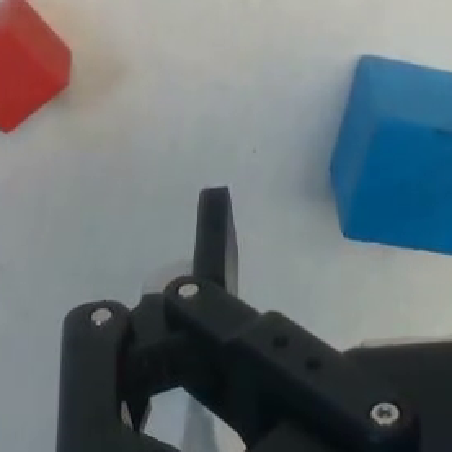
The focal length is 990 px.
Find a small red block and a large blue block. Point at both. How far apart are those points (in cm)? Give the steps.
Small red block: pixel (10, 61), depth ~ 33.0 cm
Large blue block: pixel (423, 147), depth ~ 33.0 cm
Offset in the image plane ~ 14.0 cm
Depth offset = 33.0 - 33.0 = 0.0 cm
Distance = sqrt(offset in the image plane**2 + depth offset**2) = sqrt(14.0**2 + 0.0**2) = 14.0 cm
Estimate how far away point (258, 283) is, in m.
0.43
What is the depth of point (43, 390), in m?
0.46
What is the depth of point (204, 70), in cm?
36.6
